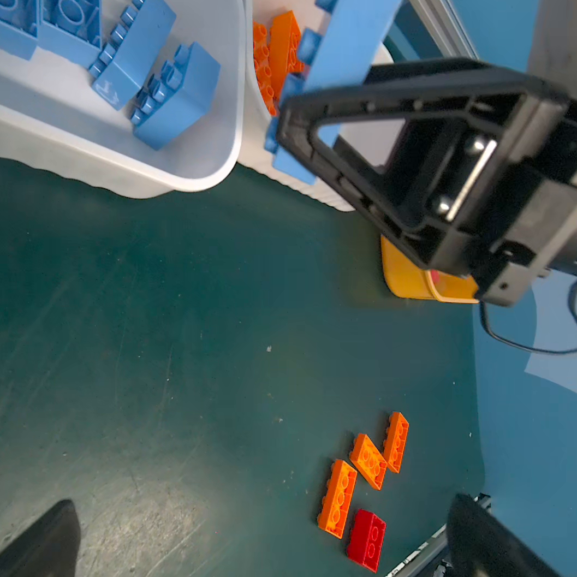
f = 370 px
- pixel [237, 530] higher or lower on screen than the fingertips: Lower
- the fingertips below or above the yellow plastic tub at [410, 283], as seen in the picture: Below
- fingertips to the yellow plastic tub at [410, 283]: 0.419 metres
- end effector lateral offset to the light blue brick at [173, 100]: Left: 0.052 metres
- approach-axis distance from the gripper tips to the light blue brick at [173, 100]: 0.172 metres
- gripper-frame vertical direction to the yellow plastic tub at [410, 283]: Down
